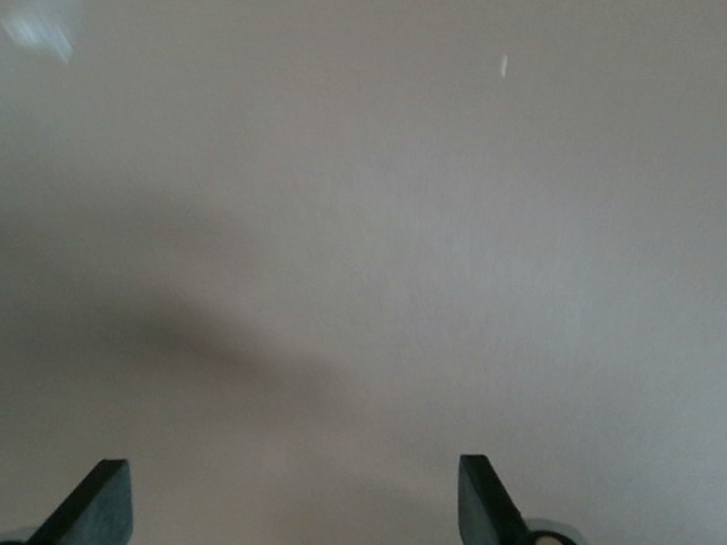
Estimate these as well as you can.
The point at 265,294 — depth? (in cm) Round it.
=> Approximately 27cm
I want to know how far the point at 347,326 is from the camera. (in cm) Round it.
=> Approximately 28cm
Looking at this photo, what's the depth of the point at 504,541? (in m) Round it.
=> Approximately 0.12m
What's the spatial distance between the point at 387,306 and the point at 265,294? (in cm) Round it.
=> Approximately 6cm
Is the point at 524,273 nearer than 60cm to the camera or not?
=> Yep
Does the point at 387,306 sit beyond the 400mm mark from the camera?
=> Nope
